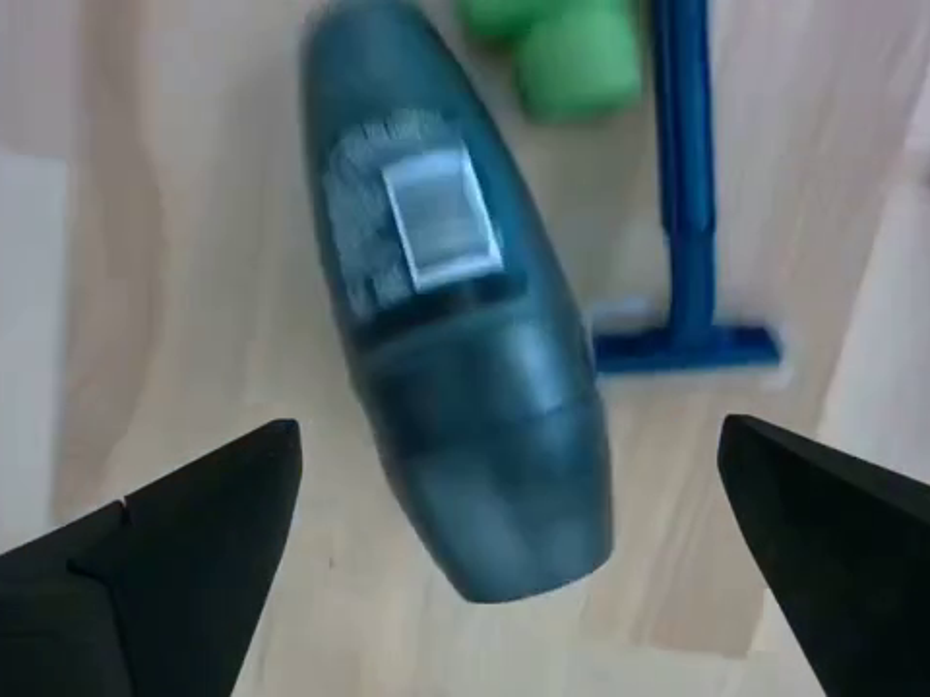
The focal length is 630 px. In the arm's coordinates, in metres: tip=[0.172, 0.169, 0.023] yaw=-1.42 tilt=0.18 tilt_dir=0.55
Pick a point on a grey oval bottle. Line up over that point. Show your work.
Grey oval bottle: pixel (454, 359)
Spot straight below the gripper: (527, 453)
Gap right in the picture ≈ -0.011 m
Gap up in the picture ≈ 0.018 m
Picture right, in the arm's axes = (cos(yaw), sin(yaw)) = (cos(-1.42), sin(-1.42)) = (0.150, -0.989)
Picture up, in the arm's axes = (-sin(yaw), cos(yaw)) = (0.989, 0.150)
Move = gap right * picture right + gap up * picture up = -0.011 * (0.150, -0.989) + 0.018 * (0.989, 0.150) = (0.016, 0.014) m
New position = tip + move = (0.172, 0.169) + (0.016, 0.014) = (0.188, 0.183) m
Length of the move = sqrt(0.016^2 + 0.014^2) = 0.021 m
Lined up to begin with (within 0.02 m)? 0.021 >= 0.02, so no
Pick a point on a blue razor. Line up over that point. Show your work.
Blue razor: pixel (684, 194)
Spot straight below the gripper: (527, 453)
Gap right in the picture ≈ 0.032 m
Gap up in the picture ≈ 0.045 m
Picture right, in the arm's axes = (cos(yaw), sin(yaw)) = (cos(-1.42), sin(-1.42)) = (0.150, -0.989)
Picture up, in the arm's axes = (-sin(yaw), cos(yaw)) = (0.989, 0.150)
Move = gap right * picture right + gap up * picture up = 0.032 * (0.150, -0.989) + 0.045 * (0.989, 0.150) = (0.049, -0.025) m
New position = tip + move = (0.172, 0.169) + (0.049, -0.025) = (0.221, 0.144) m
Length of the move = sqrt(0.049^2 + (-0.025)^2) = 0.055 m
Lined up to begin with (within 0.02 m)? 0.055 >= 0.02, so no
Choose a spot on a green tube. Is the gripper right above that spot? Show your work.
Green tube: pixel (551, 45)
Spot straight below the gripper: (527, 453)
Gap right in the picture ≈ 0.004 m
Gap up in the picture ≈ 0.071 m
Picture right, in the arm's axes = (cos(yaw), sin(yaw)) = (cos(-1.42), sin(-1.42)) = (0.150, -0.989)
Picture up, in the arm's axes = (-sin(yaw), cos(yaw)) = (0.989, 0.150)
Move = gap right * picture right + gap up * picture up = 0.004 * (0.150, -0.989) + 0.071 * (0.989, 0.150) = (0.071, 0.007) m
New position = tip + move = (0.172, 0.169) + (0.071, 0.007) = (0.243, 0.176) m
Length of the move = sqrt(0.071^2 + 0.007^2) = 0.071 m
Lined up (within 0.02 m)? 0.071 >= 0.02, so no
